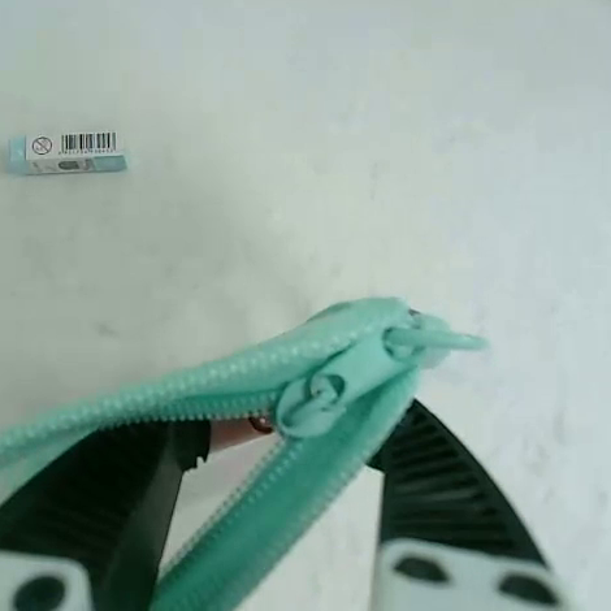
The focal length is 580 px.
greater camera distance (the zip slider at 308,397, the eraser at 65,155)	eraser
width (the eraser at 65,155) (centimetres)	2.0
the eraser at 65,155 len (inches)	2.2
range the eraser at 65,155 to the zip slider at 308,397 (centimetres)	22.8
